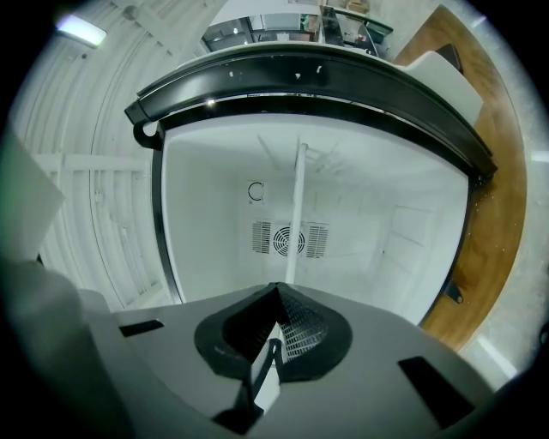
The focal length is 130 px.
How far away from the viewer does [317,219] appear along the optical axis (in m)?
0.314

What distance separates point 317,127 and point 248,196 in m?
0.249

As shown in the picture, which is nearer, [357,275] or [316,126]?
[316,126]

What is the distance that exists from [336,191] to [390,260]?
0.215m

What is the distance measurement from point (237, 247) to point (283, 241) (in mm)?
128

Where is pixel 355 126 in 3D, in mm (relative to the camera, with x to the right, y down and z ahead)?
(67, -79, 86)

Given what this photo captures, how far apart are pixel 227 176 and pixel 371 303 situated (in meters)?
0.496

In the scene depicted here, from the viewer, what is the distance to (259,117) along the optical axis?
9.3 cm

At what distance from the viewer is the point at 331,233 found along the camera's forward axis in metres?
0.317

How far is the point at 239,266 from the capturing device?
1.182ft

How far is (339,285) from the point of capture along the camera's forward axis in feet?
1.124

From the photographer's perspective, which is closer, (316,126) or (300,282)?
(316,126)

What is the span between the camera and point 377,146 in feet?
0.333

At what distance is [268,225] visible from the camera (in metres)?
0.329

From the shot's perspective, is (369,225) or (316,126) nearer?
(316,126)

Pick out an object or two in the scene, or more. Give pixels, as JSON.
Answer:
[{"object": "shelf", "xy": [296, 206]}]

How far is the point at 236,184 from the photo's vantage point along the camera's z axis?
31.0 cm

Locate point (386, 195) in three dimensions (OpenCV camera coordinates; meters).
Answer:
(0.282, -0.059, 0.271)
